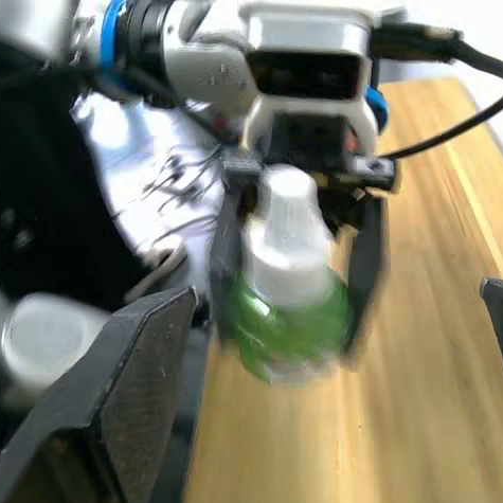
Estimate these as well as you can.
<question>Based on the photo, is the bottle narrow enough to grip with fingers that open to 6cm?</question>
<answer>yep</answer>
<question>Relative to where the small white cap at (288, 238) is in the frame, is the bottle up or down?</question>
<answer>down</answer>
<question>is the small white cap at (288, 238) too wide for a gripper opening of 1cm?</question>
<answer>yep</answer>
